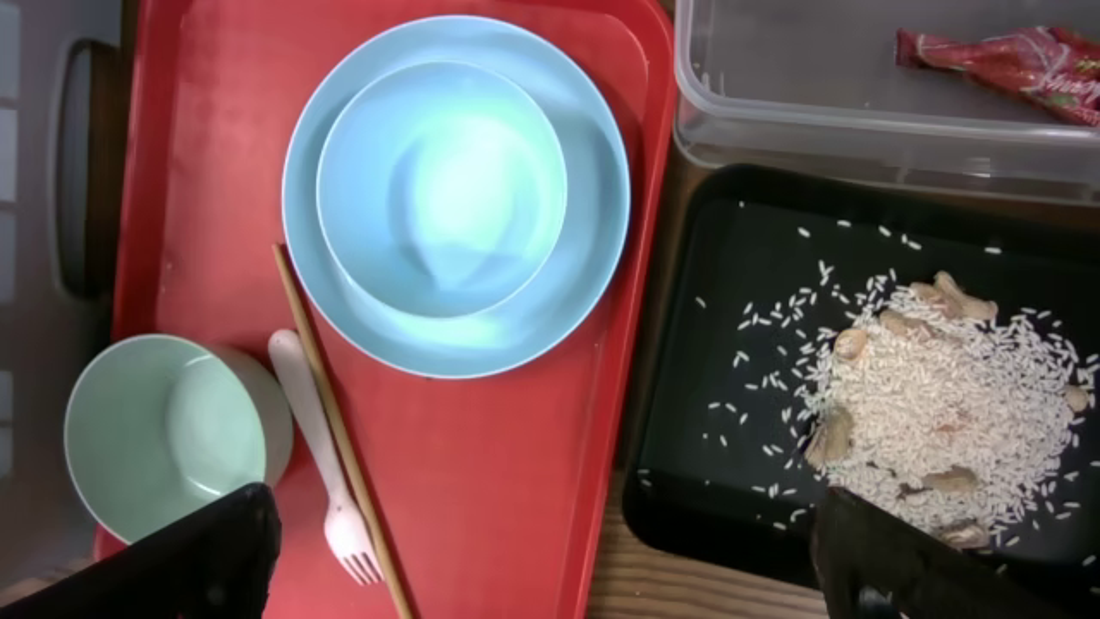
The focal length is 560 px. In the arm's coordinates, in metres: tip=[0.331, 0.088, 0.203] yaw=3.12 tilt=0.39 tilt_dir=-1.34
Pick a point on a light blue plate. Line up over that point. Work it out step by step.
Light blue plate: pixel (468, 346)
Going straight down, the gripper lands at: (585, 353)
Offset right in the picture ≈ -0.063 m
Offset up in the picture ≈ 0.004 m
Picture right, in the arm's axes = (cos(yaw), sin(yaw)) = (cos(3.12), sin(3.12)) = (-1.000, 0.022)
Picture up, in the arm's axes = (-sin(yaw), cos(yaw)) = (-0.022, -1.000)
Move = offset right × picture right + offset up × picture up = -0.063 × (-1.000, 0.022) + 0.004 × (-0.022, -1.000) = (0.063, -0.005) m
Goal = tip + move = (0.331, 0.088) + (0.063, -0.005) = (0.394, 0.083) m
Distance to move = √(0.063² + (-0.005)²) = 0.063 m
Already lined up (within 0.02 m)? 0.063 ≥ 0.02, so no
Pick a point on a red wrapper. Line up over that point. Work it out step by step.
Red wrapper: pixel (1037, 62)
Going straight down, the gripper lands at: (585, 353)
Offset right in the picture ≈ 0.206 m
Offset up in the picture ≈ 0.141 m
Picture right, in the arm's axes = (cos(yaw), sin(yaw)) = (cos(3.12), sin(3.12)) = (-1.000, 0.022)
Picture up, in the arm's axes = (-sin(yaw), cos(yaw)) = (-0.022, -1.000)
Move = offset right × picture right + offset up × picture up = 0.206 × (-1.000, 0.022) + 0.141 × (-0.022, -1.000) = (-0.209, -0.136) m
Goal = tip + move = (0.331, 0.088) + (-0.209, -0.136) = (0.122, -0.048) m
Distance to move = √((-0.209)² + (-0.136)²) = 0.249 m
Already lined up (within 0.02 m)? 0.249 ≥ 0.02, so no
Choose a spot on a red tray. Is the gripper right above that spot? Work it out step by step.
Red tray: pixel (487, 449)
Going straight down, the gripper lands at: (585, 353)
Offset right in the picture ≈ -0.055 m
Offset up in the picture ≈ -0.056 m
Picture right, in the arm's axes = (cos(yaw), sin(yaw)) = (cos(3.12), sin(3.12)) = (-1.000, 0.022)
Picture up, in the arm's axes = (-sin(yaw), cos(yaw)) = (-0.022, -1.000)
Move = offset right × picture right + offset up × picture up = -0.055 × (-1.000, 0.022) + (-0.056) × (-0.022, -1.000) = (0.056, 0.055) m
Goal = tip + move = (0.331, 0.088) + (0.056, 0.055) = (0.387, 0.143) m
Distance to move = √(0.056² + 0.055²) = 0.078 m
Lined up (within 0.02 m)? 0.078 ≥ 0.02, so no
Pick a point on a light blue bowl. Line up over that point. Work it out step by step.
Light blue bowl: pixel (440, 174)
Going straight down, the gripper lands at: (585, 353)
Offset right in the picture ≈ -0.079 m
Offset up in the picture ≈ 0.096 m
Picture right, in the arm's axes = (cos(yaw), sin(yaw)) = (cos(3.12), sin(3.12)) = (-1.000, 0.022)
Picture up, in the arm's axes = (-sin(yaw), cos(yaw)) = (-0.022, -1.000)
Move = offset right × picture right + offset up × picture up = -0.079 × (-1.000, 0.022) + 0.096 × (-0.022, -1.000) = (0.077, -0.098) m
Goal = tip + move = (0.331, 0.088) + (0.077, -0.098) = (0.408, -0.010) m
Distance to move = √(0.077² + (-0.098)²) = 0.125 m
Already lined up (within 0.02 m)? 0.125 ≥ 0.02, so no
